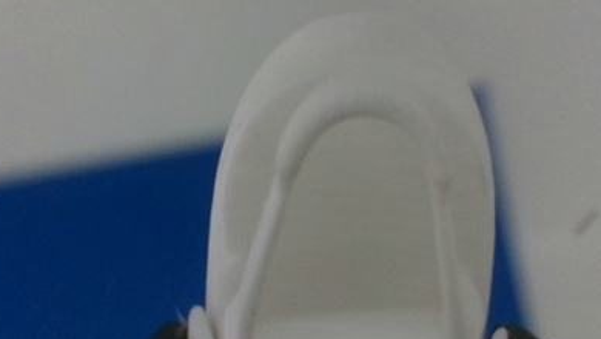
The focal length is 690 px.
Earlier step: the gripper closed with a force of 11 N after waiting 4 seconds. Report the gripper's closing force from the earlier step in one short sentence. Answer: The gripper closed with a force of 11 N.
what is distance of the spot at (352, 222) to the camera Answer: 6 inches
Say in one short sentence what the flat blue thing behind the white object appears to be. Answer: It appears to be a blue mat or sheet.
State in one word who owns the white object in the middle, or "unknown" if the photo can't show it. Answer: Unknown
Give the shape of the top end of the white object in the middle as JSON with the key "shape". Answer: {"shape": "rounded"}
